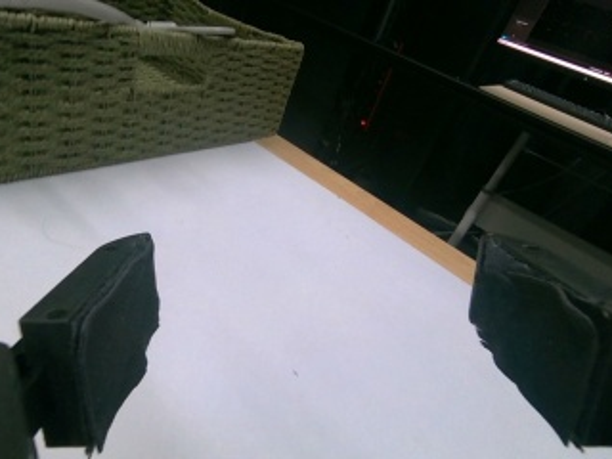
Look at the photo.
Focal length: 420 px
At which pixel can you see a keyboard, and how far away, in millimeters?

[567, 106], 1271mm

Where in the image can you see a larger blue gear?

Larger blue gear not visible.

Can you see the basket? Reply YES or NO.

YES.

